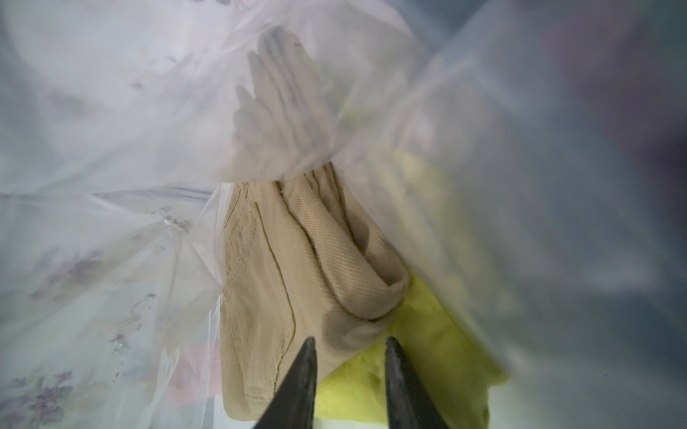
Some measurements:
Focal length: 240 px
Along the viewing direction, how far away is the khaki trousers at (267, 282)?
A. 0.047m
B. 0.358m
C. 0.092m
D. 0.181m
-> D.
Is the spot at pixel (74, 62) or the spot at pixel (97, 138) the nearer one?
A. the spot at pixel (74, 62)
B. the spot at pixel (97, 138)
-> A.
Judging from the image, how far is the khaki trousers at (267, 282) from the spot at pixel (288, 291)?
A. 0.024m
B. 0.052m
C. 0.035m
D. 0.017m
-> C.
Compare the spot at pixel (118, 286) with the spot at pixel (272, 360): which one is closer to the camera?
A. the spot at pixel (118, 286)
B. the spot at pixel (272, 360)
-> B.
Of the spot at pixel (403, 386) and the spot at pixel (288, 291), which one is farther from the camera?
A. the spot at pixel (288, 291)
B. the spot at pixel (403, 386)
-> A.
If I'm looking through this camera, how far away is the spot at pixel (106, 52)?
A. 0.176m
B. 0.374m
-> B.
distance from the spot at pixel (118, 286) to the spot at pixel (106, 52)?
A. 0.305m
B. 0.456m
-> B.
